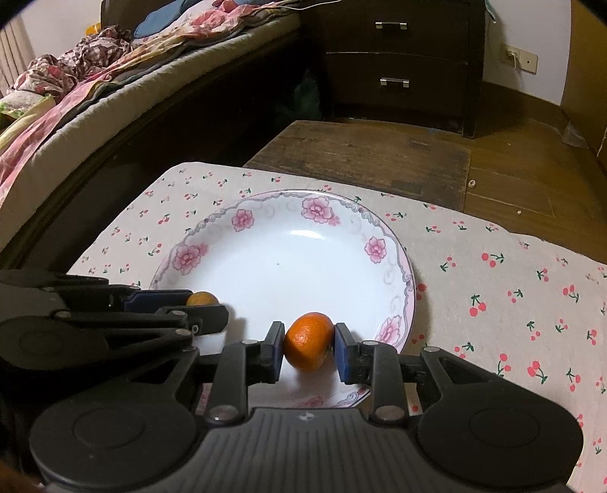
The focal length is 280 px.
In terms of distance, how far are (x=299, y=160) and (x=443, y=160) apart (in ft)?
0.600

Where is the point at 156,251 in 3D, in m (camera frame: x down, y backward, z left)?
(-0.013, -0.271, 0.158)

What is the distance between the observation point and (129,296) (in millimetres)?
156

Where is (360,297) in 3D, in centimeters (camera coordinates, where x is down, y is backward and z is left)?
(2.3, -19.0, -3.7)

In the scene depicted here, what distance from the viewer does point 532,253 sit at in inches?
7.24

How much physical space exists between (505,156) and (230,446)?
1.000 metres

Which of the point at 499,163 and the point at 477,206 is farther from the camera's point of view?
the point at 499,163

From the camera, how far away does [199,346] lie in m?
0.189

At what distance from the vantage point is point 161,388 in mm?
61

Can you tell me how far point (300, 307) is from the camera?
0.648 ft

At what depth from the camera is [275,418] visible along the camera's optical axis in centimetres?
5.6

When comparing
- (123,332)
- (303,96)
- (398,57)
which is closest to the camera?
(123,332)

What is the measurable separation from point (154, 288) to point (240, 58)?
1.963 feet

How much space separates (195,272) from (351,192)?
0.160m

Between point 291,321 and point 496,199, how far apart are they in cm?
67.2

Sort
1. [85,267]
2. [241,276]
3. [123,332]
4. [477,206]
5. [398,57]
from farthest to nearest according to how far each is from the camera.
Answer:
1. [398,57]
2. [477,206]
3. [85,267]
4. [241,276]
5. [123,332]

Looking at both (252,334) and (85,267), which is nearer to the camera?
(252,334)

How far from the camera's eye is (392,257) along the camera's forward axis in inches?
7.14

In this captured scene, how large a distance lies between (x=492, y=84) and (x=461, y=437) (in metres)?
1.358

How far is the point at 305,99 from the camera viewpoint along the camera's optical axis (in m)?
0.820

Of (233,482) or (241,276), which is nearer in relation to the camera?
(233,482)

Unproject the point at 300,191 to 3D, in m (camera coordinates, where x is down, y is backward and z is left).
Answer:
(-0.061, -0.232, 0.004)

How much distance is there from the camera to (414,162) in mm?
309
